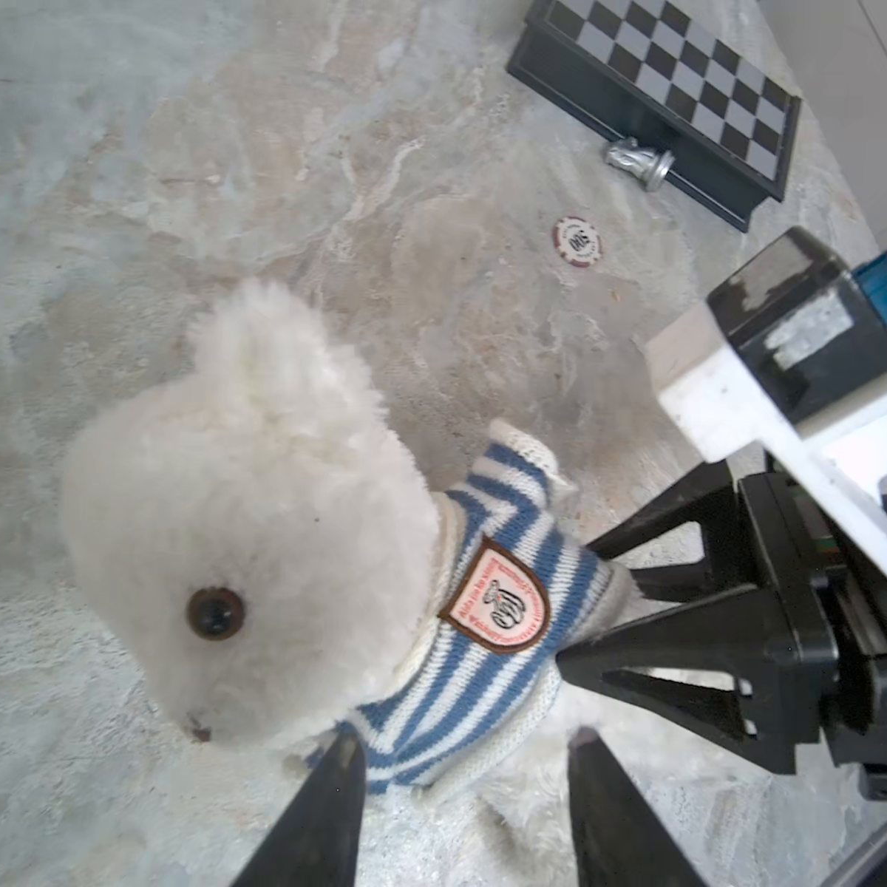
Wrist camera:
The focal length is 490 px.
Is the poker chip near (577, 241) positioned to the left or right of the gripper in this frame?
Right.
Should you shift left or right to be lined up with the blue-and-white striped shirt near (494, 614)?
Right.
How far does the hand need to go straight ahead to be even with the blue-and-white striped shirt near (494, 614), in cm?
7.7 cm.
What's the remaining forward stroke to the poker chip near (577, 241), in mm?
355 mm.
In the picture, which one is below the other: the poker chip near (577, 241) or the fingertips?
The fingertips.
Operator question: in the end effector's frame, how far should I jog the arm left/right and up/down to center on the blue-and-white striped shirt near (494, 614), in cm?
Right by 1.3 cm; down by 3.6 cm.
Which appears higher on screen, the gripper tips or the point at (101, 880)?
The gripper tips.
